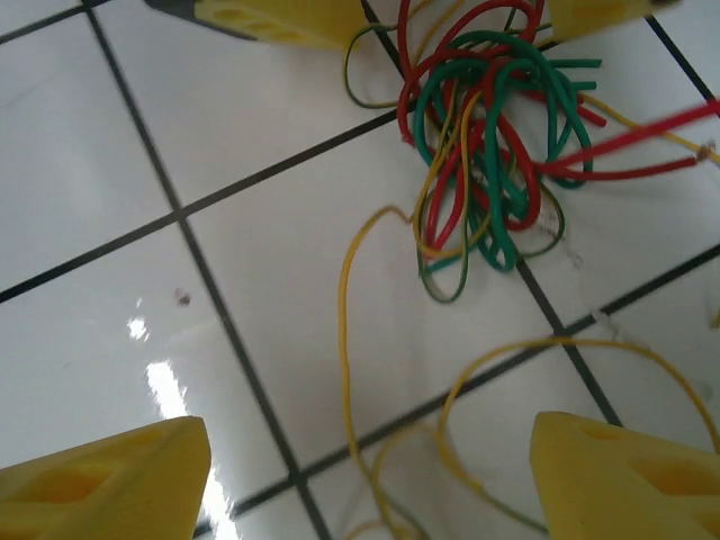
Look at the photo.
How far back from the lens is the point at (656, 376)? 14.8 centimetres.
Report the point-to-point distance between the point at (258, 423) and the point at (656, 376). 13.4 centimetres.
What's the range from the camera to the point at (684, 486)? 7.0 centimetres.
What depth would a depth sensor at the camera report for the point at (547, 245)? 15.8 centimetres.
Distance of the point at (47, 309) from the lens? 15.2 centimetres.
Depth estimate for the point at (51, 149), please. 16.5 centimetres.
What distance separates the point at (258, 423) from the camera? 14.5 centimetres.
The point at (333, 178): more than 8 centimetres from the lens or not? Yes.
